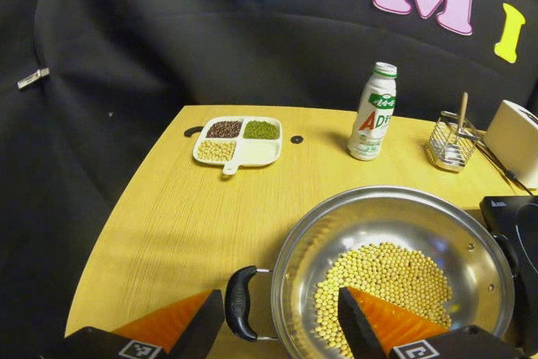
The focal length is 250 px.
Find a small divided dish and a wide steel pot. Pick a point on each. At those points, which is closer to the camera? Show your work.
Small divided dish: pixel (257, 150), depth ≈ 43.5 cm
Wide steel pot: pixel (400, 216), depth ≈ 29.7 cm
Compare the depths: 29.7 < 43.5
Closer: wide steel pot
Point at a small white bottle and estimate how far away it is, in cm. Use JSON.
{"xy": [376, 104], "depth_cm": 36.8}
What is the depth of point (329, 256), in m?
0.282
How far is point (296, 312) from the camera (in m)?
0.212
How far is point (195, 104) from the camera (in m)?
0.622
